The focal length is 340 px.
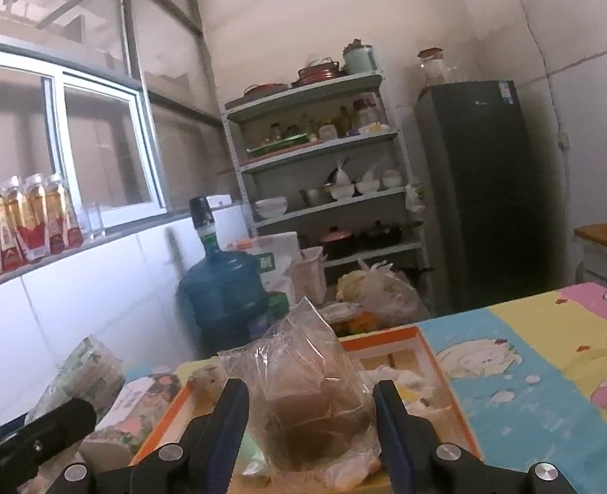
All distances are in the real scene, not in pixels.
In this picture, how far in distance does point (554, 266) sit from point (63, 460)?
2.355m

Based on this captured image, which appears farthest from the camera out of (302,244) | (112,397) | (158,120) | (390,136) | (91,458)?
(302,244)

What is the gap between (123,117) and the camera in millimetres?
1107

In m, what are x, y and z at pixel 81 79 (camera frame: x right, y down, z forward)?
(-0.730, -0.596, 0.840)

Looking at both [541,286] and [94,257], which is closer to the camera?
[94,257]

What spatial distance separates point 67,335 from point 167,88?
4.850ft

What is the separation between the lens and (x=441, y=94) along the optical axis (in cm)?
157.9

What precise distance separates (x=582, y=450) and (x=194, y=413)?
41.1 centimetres

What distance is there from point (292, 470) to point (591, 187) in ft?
6.342

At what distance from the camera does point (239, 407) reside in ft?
0.322

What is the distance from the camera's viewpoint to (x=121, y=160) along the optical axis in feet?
3.496

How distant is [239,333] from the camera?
104.2 centimetres

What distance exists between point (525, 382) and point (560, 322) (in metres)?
0.140

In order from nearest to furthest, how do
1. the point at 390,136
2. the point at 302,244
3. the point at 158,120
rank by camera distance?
the point at 158,120 → the point at 390,136 → the point at 302,244

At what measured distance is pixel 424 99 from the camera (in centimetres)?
174.7

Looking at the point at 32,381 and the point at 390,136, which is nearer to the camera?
the point at 32,381

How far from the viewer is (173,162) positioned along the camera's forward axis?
152.7cm

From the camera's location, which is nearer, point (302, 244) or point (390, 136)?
point (390, 136)

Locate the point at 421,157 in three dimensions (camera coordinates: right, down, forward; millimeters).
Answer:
(766, -612, 2080)

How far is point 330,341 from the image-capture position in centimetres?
11.6

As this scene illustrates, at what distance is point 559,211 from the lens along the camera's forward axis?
1582mm

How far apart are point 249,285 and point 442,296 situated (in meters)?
1.531

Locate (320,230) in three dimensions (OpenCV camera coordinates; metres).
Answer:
(0.109, -0.105, 2.187)
